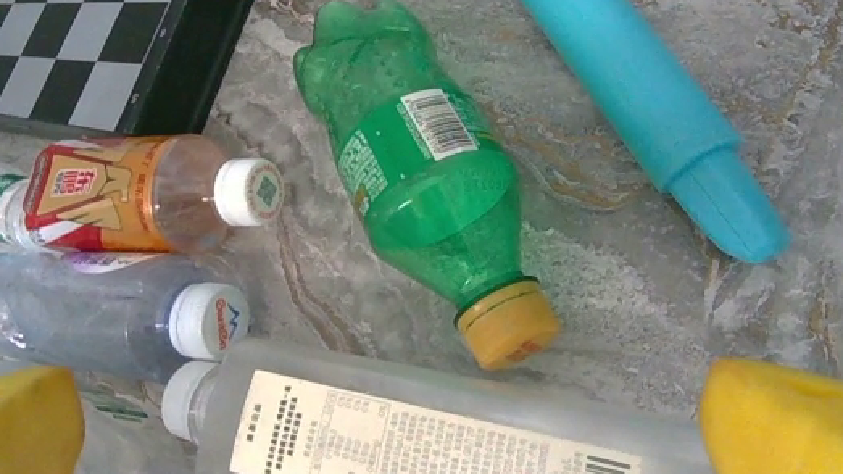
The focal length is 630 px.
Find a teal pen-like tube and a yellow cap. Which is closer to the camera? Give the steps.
Teal pen-like tube: at (593, 36), depth ≈ 23.5 cm
Yellow cap: at (508, 326), depth ≈ 19.7 cm
Comparison: 19.7 < 23.5
Closer to the camera: yellow cap
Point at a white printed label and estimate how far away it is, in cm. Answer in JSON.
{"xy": [432, 447], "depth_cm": 18.0}
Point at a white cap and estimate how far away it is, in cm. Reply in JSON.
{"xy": [205, 321], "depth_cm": 25.4}
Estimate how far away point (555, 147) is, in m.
0.260
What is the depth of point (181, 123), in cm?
34.5
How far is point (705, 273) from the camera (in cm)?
21.7
